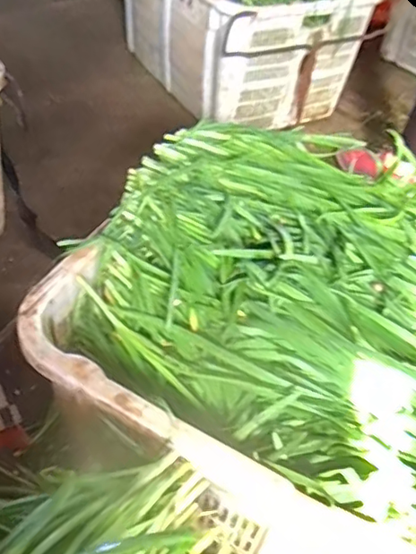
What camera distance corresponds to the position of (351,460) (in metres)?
0.491

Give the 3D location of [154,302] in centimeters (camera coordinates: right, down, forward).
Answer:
(-5.8, 2.8, 60.8)

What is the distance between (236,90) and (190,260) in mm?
838

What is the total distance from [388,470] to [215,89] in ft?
3.475

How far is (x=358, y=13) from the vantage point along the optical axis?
131.6 cm

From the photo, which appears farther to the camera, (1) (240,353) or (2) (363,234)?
(2) (363,234)

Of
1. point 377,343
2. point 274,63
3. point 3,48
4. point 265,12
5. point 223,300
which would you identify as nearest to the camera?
point 377,343

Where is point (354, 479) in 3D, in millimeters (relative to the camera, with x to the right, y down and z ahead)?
(120, 167, 474)

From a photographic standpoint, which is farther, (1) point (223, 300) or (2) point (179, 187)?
(2) point (179, 187)

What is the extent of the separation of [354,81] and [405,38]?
0.276 metres

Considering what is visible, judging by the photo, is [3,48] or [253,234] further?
[3,48]

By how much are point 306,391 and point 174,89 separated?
121.3 cm

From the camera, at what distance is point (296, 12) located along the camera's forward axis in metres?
1.220

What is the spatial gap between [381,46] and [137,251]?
63.01 inches

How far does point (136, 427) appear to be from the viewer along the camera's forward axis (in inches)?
19.83

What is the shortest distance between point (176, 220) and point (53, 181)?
77.0 centimetres

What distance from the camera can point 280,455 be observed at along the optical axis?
49.5cm

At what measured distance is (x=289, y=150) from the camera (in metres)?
0.731

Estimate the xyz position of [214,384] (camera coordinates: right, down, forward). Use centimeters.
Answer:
(0.6, 10.7, 56.3)

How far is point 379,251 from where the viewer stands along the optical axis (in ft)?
2.010

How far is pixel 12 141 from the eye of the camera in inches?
52.61

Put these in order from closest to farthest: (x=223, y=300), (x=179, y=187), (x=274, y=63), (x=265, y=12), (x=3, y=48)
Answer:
(x=223, y=300), (x=179, y=187), (x=265, y=12), (x=274, y=63), (x=3, y=48)

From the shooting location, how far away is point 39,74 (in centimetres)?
158.6
